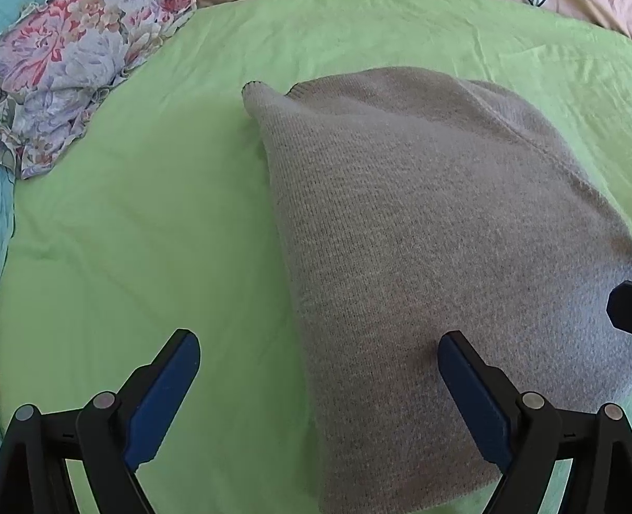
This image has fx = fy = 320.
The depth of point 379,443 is 4.3 in.
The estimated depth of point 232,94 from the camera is 12.1 in.
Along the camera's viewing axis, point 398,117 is 7.7 in out.
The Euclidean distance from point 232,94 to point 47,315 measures 11.1 in.
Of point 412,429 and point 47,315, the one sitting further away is point 47,315.
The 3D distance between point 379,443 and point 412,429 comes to 0.5 in.
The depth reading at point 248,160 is 10.1 in.
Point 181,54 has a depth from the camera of 14.8 in.
